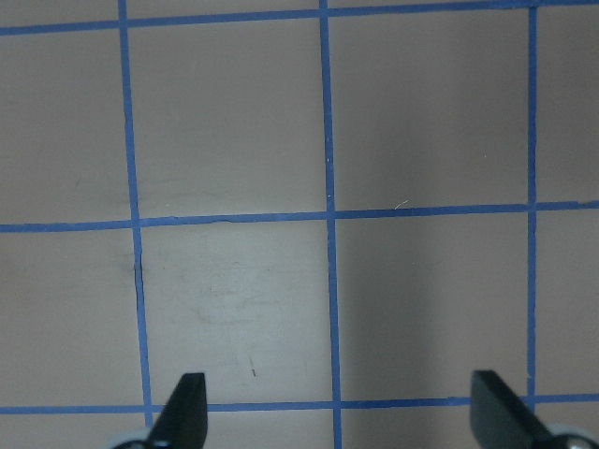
Q1. Depth to the spot at pixel (503, 193), please.
A. 13 centimetres
B. 26 centimetres
C. 7 centimetres
D. 52 centimetres
A1. D. 52 centimetres

Q2. Depth estimate for the spot at pixel (16, 190), please.
A. 54 centimetres
B. 82 centimetres
A2. A. 54 centimetres

Q3. What is the depth value of the spot at pixel (131, 40)?
A. 32 centimetres
B. 52 centimetres
C. 12 centimetres
D. 20 centimetres
A3. B. 52 centimetres

Q4. I need to know: is the spot at pixel (53, 175) over 70 centimetres from the camera?
A. Yes
B. No
A4. B. No

Q5. Estimate the distance from the camera to the spot at pixel (138, 106).
A. 38 centimetres
B. 53 centimetres
C. 27 centimetres
A5. B. 53 centimetres

Q6. Give the depth of the spot at pixel (61, 142) relative to the camera.
A. 33 centimetres
B. 53 centimetres
A6. B. 53 centimetres

Q7. distance camera the spot at pixel (238, 165)
A. 79 centimetres
B. 53 centimetres
C. 119 centimetres
D. 35 centimetres
A7. B. 53 centimetres

Q8. What's the 3D distance the spot at pixel (503, 193) to the spot at pixel (131, 40)?
A. 33 centimetres
B. 48 centimetres
C. 22 centimetres
A8. B. 48 centimetres

